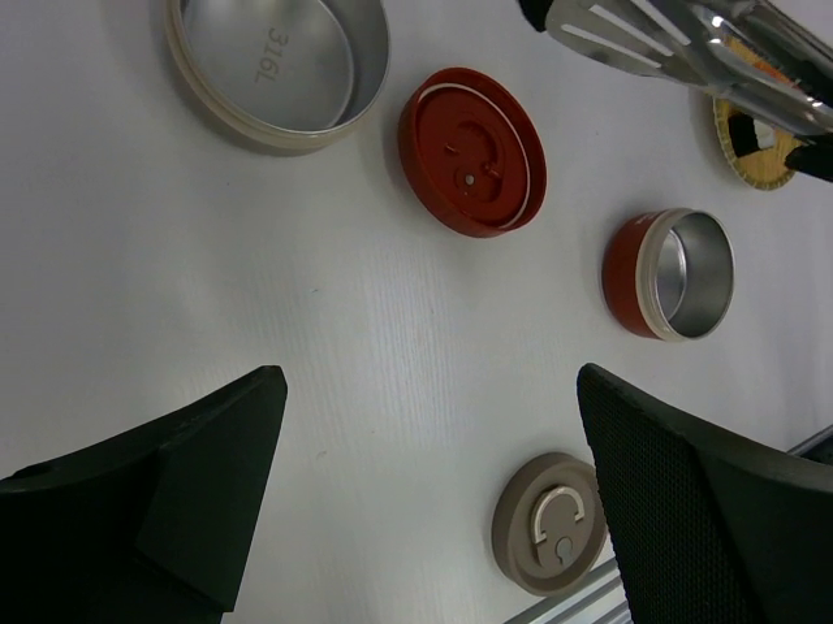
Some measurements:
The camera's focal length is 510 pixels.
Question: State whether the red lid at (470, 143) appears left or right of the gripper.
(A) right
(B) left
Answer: (A)

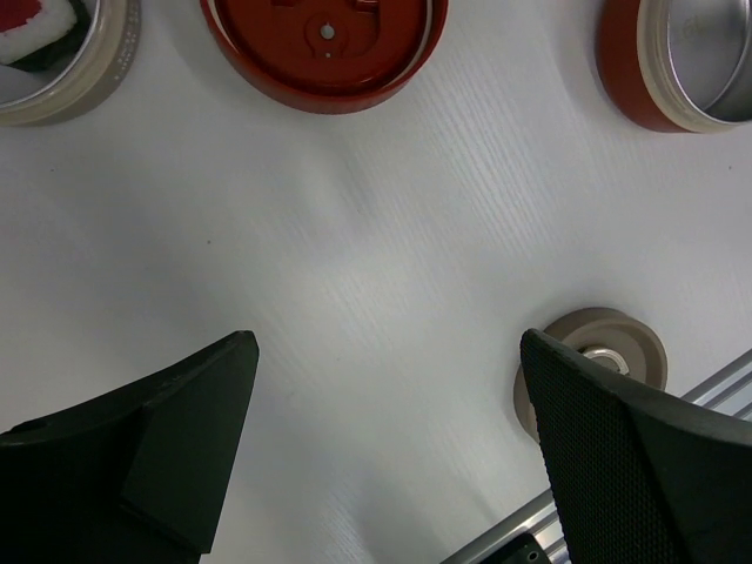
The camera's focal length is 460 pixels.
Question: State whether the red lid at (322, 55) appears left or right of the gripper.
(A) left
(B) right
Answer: (A)

